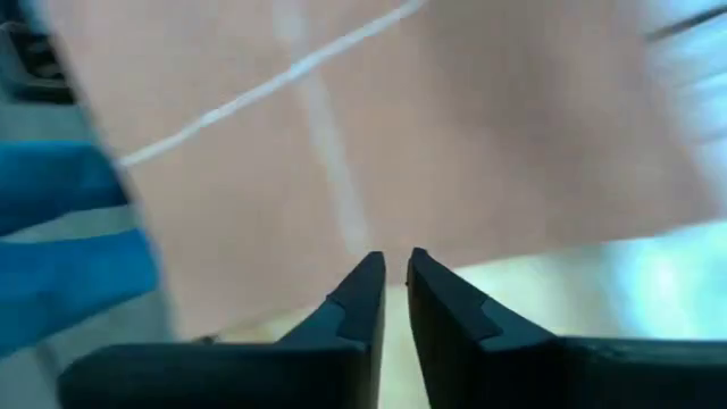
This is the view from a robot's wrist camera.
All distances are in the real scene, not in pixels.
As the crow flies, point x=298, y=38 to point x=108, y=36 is 16 cm.
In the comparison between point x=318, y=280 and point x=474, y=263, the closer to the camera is point x=474, y=263.
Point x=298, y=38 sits 23 cm from the camera.
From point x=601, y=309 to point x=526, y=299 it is 4 cm.
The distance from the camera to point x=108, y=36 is 27 cm.
